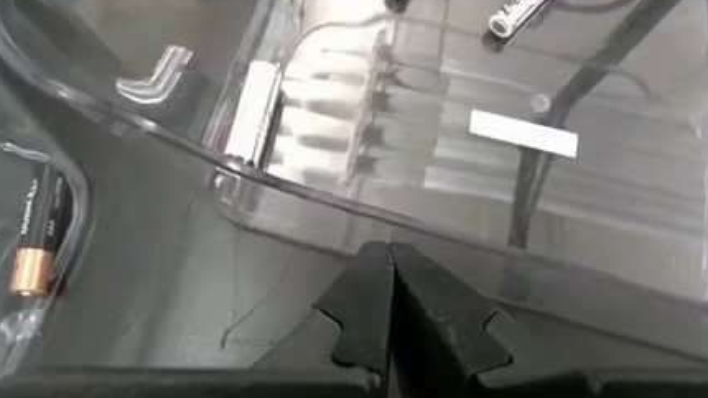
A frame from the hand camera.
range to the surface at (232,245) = 191 millimetres.
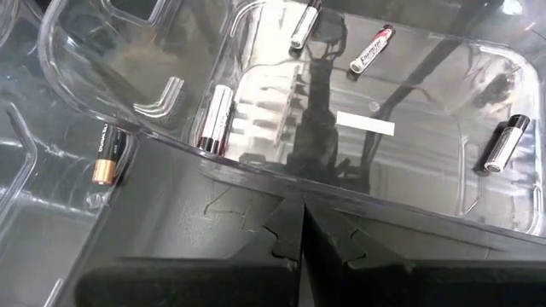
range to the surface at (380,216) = 177 millimetres.
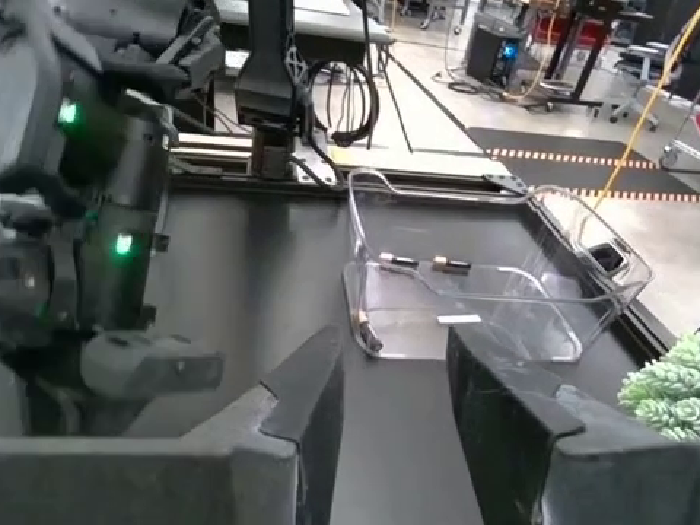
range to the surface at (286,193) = 639 millimetres.
